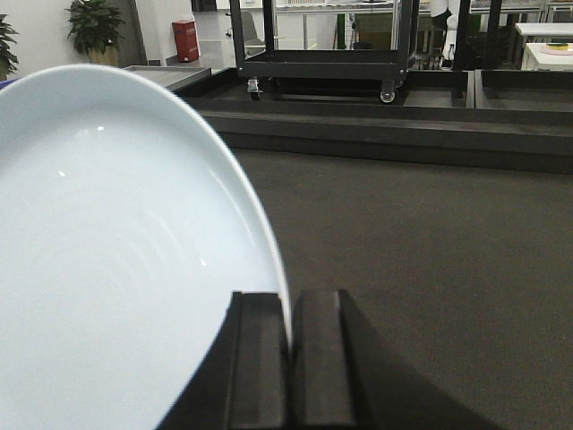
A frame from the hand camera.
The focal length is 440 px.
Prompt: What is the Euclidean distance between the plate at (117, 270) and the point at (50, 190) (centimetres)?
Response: about 4.4 centimetres

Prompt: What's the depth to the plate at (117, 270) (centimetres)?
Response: about 16.9 centimetres

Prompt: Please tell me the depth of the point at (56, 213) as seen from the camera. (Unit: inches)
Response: about 7.0 inches

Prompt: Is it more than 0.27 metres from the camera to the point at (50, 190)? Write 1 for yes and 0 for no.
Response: 0

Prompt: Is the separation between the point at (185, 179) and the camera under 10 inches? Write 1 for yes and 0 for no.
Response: 1

